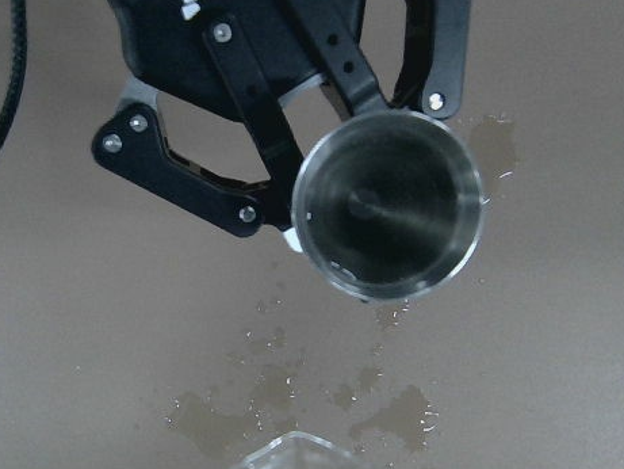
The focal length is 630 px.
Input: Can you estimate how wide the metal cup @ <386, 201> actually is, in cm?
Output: 4.7 centimeters, roughly.
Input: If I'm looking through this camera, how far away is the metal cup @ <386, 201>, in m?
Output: Around 0.184 meters.
